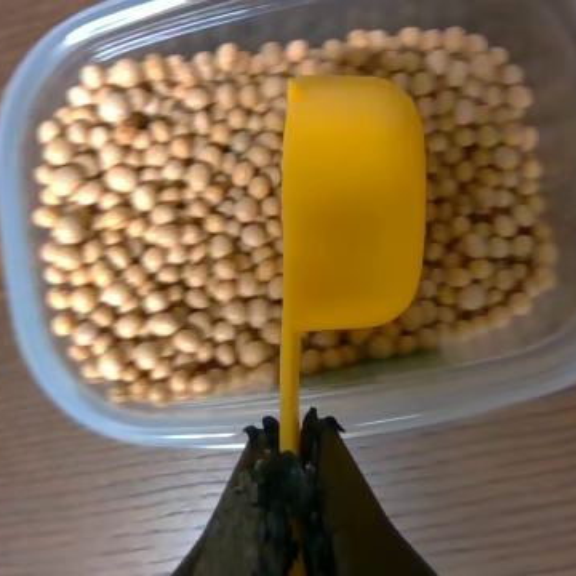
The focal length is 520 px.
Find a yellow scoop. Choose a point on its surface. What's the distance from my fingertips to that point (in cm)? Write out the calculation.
Where the fingertips would meet: pixel (277, 476), depth ≈ 9.5 cm
Yellow scoop: pixel (352, 130), depth ≈ 10.4 cm
Forward = object depth − fingertip depth = 10.4 − 9.5 = 0.9 cm
Right of the fingertips ≈ 1.5 cm
Down from the fingertips ≈ -6.6 cm
Straight-line distance = √(forward² + right² + down²) = √(0.9² + 1.5² + (-6.6)²) = 6.8 cm
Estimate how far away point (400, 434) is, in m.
0.19
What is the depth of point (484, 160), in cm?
15.1
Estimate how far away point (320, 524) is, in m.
0.07
